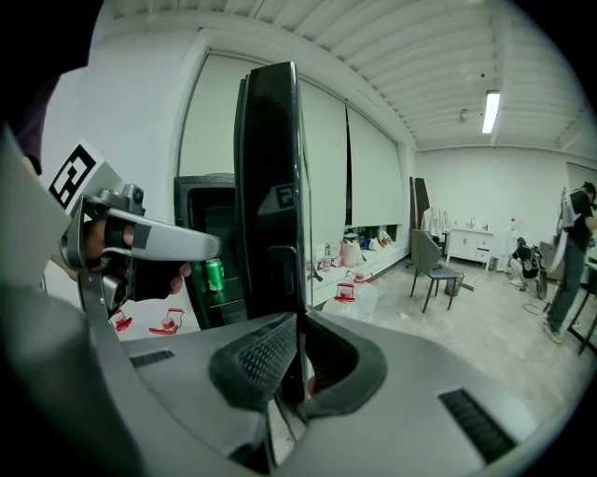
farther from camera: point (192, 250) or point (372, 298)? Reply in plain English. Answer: Point (372, 298), it's more distant.
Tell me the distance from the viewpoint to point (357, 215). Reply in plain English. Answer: I'd estimate 1.78 m.
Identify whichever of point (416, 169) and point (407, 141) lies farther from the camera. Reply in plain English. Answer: I'd go with point (416, 169).
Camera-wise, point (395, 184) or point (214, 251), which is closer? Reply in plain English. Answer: Point (214, 251) is nearer.
